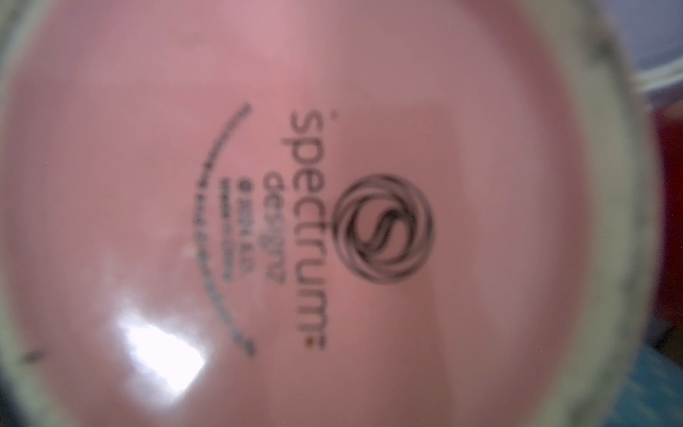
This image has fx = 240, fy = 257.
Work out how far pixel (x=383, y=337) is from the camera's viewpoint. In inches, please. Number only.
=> 2.3
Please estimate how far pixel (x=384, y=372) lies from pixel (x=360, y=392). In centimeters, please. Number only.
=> 1.6
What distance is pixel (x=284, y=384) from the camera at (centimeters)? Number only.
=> 6.7
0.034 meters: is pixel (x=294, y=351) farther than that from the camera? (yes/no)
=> Yes.
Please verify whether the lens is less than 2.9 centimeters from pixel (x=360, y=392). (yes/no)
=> No.
